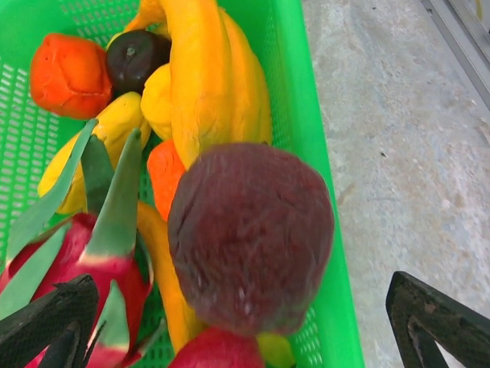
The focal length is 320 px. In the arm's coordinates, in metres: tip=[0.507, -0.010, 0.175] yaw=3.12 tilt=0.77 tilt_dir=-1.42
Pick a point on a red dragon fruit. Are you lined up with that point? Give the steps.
Red dragon fruit: pixel (93, 242)
Spot straight below the gripper: (250, 288)
Offset right in the image ≈ -0.097 m
Offset up in the image ≈ 0.022 m
Image right, in the arm's axes = (cos(yaw), sin(yaw)) = (cos(3.12), sin(3.12)) = (-1.000, 0.022)
Image up, in the arm's axes = (-sin(yaw), cos(yaw)) = (-0.022, -1.000)
Move = offset right × image right + offset up × image up = -0.097 × (-1.000, 0.022) + 0.022 × (-0.022, -1.000) = (0.097, -0.024) m
Goal = tip + move = (0.507, -0.010) + (0.097, -0.024) = (0.604, -0.034) m
Length of the move = √(0.097² + (-0.024)²) = 0.100 m
Lined up (within 0.02 m)? 0.100 ≥ 0.02, so no
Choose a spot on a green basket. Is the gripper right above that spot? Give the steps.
Green basket: pixel (18, 136)
Spot straight below the gripper: (250, 288)
Offset right in the image ≈ -0.210 m
Offset up in the image ≈ 0.116 m
Image right, in the arm's axes = (cos(yaw), sin(yaw)) = (cos(3.12), sin(3.12)) = (-1.000, 0.022)
Image up, in the arm's axes = (-sin(yaw), cos(yaw)) = (-0.022, -1.000)
Move = offset right × image right + offset up × image up = -0.210 × (-1.000, 0.022) + 0.116 × (-0.022, -1.000) = (0.207, -0.121) m
Goal = tip + move = (0.507, -0.010) + (0.207, -0.121) = (0.714, -0.131) m
Length of the move = √(0.207² + (-0.121)²) = 0.240 m
Lined up (within 0.02 m)? 0.240 ≥ 0.02, so no
